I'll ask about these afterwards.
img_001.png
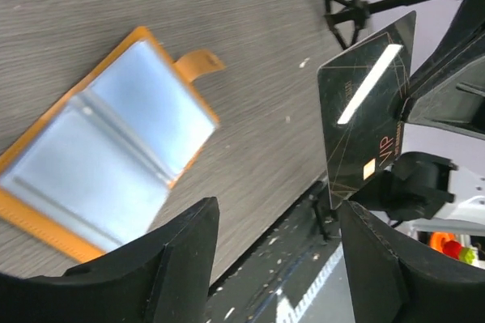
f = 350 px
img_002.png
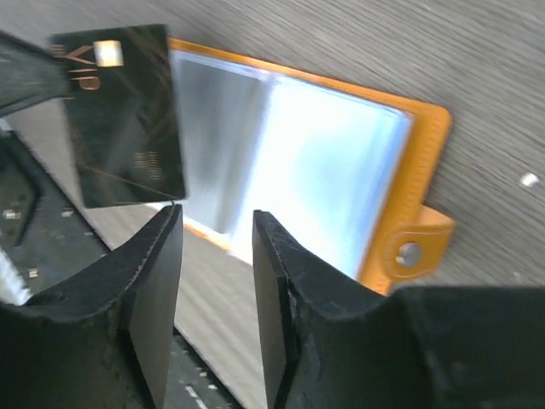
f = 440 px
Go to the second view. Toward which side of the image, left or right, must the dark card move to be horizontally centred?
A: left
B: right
B
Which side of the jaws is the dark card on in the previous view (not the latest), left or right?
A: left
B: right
B
